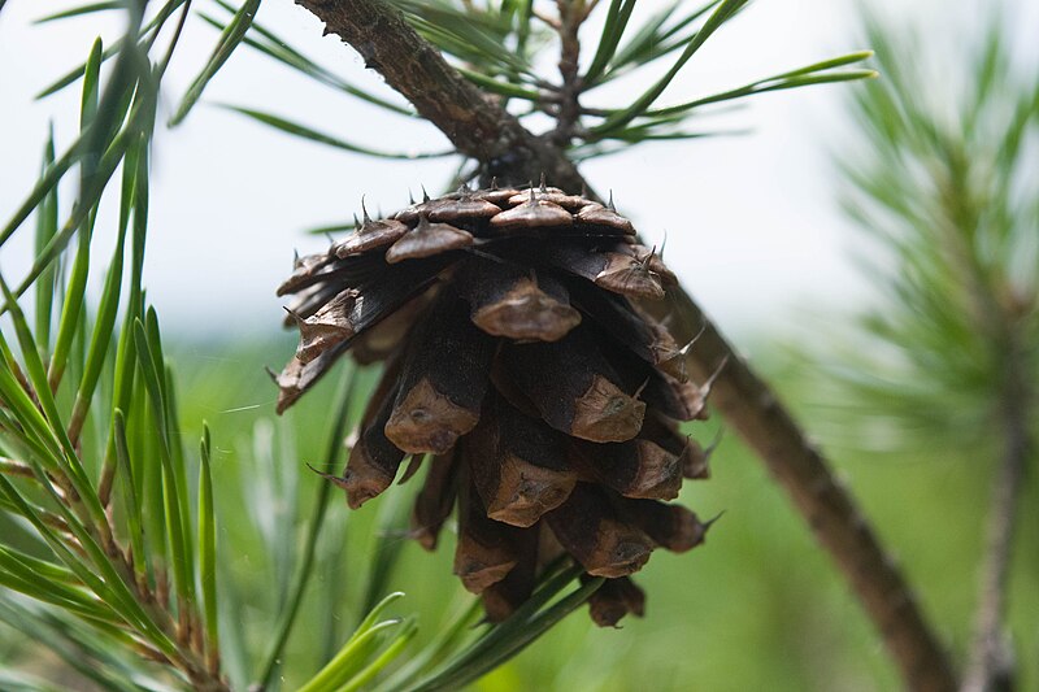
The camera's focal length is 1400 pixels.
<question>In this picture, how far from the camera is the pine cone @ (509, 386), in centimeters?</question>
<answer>21.9</answer>
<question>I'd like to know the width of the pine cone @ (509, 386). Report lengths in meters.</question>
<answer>0.060</answer>
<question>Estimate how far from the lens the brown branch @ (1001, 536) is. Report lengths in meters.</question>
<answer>0.338</answer>
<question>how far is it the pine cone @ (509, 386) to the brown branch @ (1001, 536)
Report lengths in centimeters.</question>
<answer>17.2</answer>
